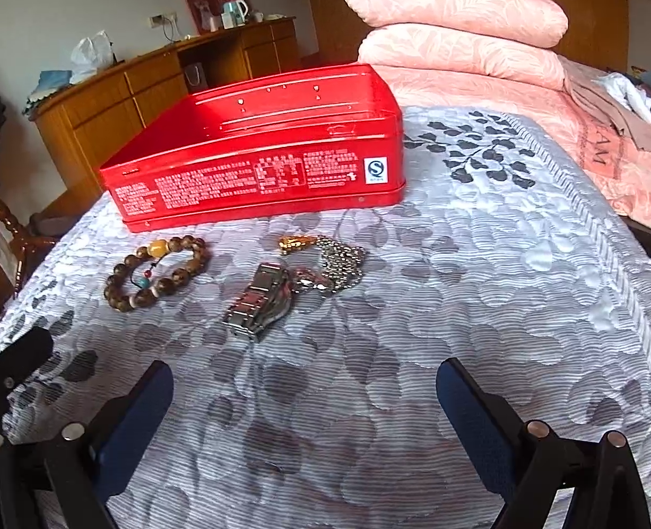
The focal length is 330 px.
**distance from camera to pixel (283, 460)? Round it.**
approximately 12 cm

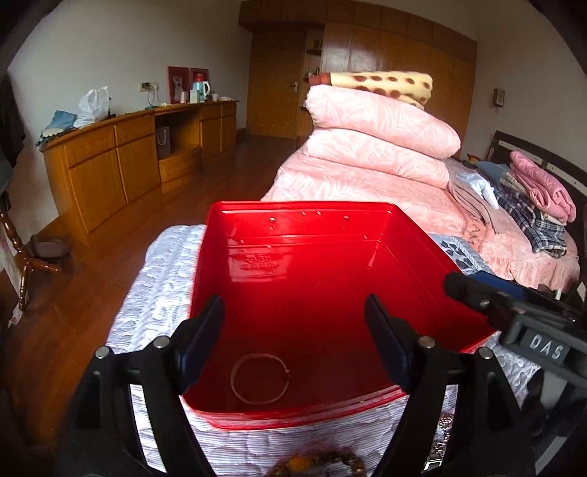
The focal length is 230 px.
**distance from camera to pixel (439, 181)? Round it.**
approximately 79 cm

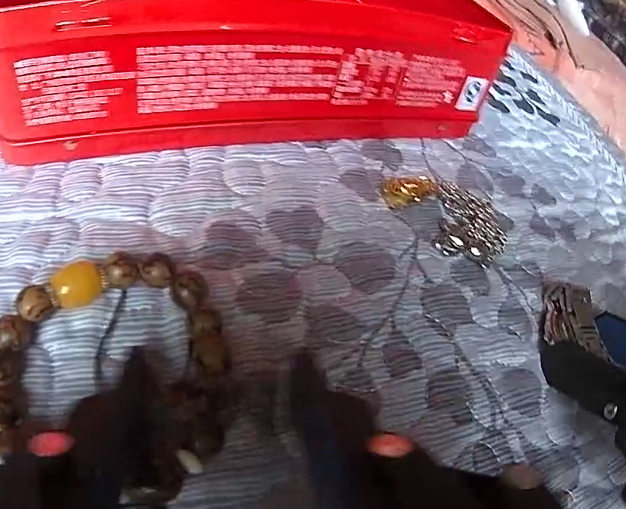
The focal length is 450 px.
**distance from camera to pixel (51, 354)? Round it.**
approximately 11 cm

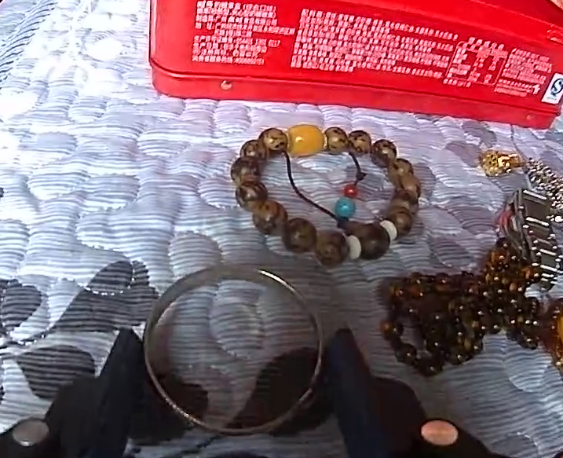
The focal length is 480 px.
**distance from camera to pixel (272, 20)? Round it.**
approximately 19 cm

